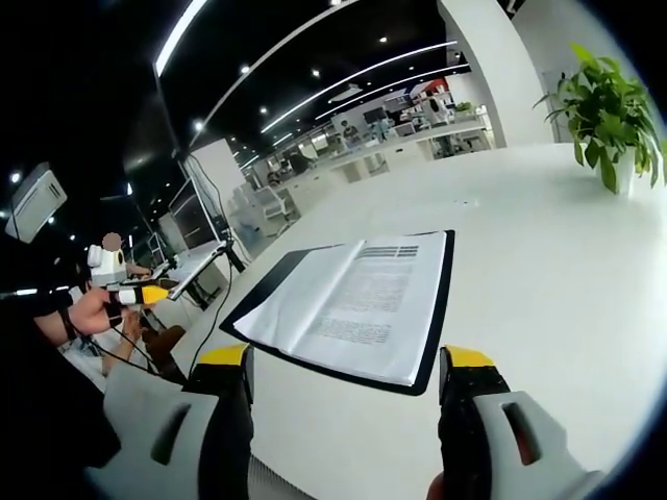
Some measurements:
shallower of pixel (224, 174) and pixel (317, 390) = pixel (317, 390)
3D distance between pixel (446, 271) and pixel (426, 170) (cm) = 68.7
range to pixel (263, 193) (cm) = 332.6
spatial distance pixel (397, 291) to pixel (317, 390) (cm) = 18.1
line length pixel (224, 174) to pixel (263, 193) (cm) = 154.6
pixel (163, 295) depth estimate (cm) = 28.0
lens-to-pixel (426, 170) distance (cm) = 84.3
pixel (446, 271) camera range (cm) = 31.2
